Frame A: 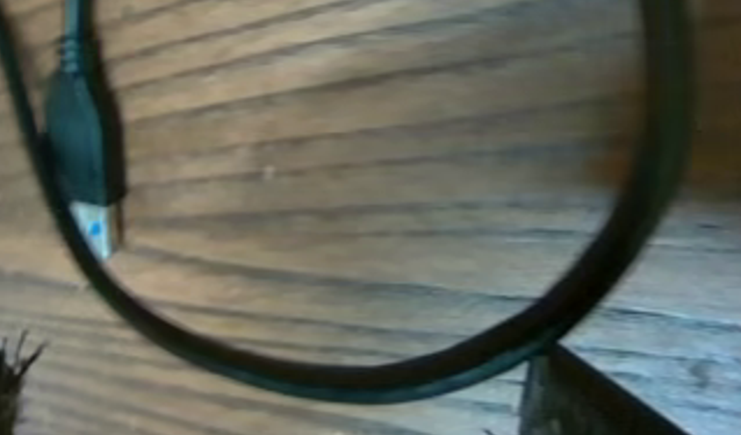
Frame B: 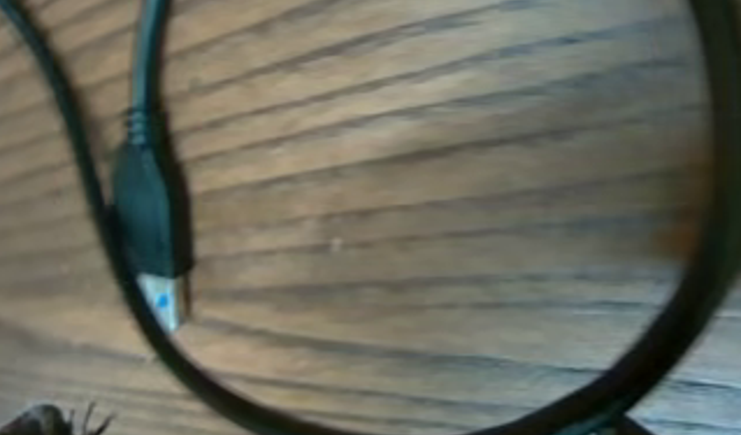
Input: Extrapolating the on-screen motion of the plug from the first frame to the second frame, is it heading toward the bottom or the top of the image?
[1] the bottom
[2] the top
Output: [1] the bottom
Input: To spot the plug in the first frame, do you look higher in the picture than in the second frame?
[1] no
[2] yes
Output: [2] yes
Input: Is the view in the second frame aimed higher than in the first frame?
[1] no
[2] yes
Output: [2] yes
